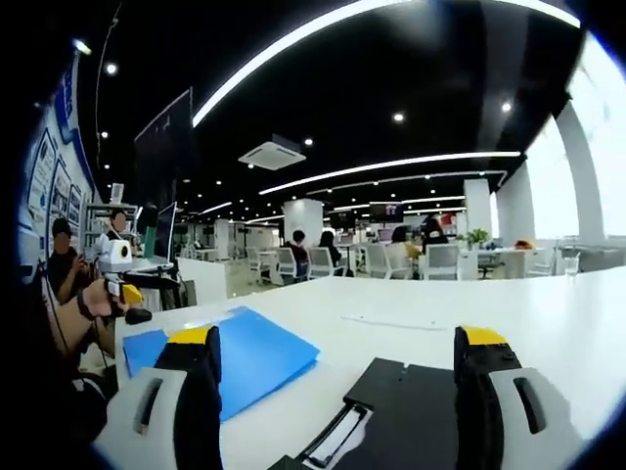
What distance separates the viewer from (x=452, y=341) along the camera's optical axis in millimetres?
347

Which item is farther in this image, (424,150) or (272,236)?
(272,236)

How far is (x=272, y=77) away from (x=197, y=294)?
104.64 inches

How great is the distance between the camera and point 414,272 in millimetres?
2889

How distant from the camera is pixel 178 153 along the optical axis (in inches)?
23.74

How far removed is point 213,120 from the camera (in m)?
2.459

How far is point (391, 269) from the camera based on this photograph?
2846 millimetres

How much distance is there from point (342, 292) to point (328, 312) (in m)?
0.265

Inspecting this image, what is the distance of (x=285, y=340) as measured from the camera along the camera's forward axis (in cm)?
35.4

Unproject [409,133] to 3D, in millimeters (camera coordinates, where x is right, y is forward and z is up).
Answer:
(1422, 3376, 1967)

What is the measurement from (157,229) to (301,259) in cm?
299.9

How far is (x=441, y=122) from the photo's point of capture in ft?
9.409

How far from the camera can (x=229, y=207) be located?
5466 millimetres

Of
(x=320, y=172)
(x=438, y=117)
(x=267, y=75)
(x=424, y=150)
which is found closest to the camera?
(x=267, y=75)

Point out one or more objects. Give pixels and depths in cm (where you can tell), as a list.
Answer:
- blue folder [245, 357]: 28.2 cm
- black folder [411, 411]

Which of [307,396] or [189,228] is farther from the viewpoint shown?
[189,228]

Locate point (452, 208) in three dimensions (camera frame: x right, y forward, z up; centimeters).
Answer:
(372.5, 571.6, 93.2)

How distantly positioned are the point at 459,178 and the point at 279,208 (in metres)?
5.588
